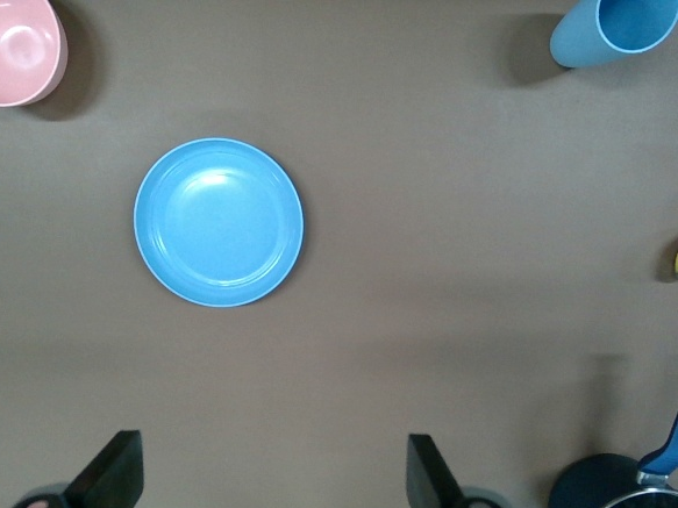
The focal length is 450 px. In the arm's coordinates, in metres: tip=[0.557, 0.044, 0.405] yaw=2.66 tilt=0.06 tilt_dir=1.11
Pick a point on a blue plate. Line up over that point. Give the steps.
Blue plate: pixel (219, 214)
Spot straight below the gripper: (296, 270)
Gap right in the picture ~ -0.091 m
Gap up in the picture ~ 0.071 m
Picture right, in the arm's axes = (cos(yaw), sin(yaw)) = (cos(2.66), sin(2.66)) = (-0.886, 0.463)
Picture up, in the arm's axes = (-sin(yaw), cos(yaw)) = (-0.463, -0.886)
Move = gap right * picture right + gap up * picture up = -0.091 * (-0.886, 0.463) + 0.071 * (-0.463, -0.886) = (0.048, -0.105) m
Target = tip + move = (0.557, 0.044) + (0.048, -0.105) = (0.605, -0.061) m
Distance to move = sqrt(0.048**2 + (-0.105)**2) = 0.115 m
Lined up already (within 0.02 m)? 0.115 >= 0.02, so no
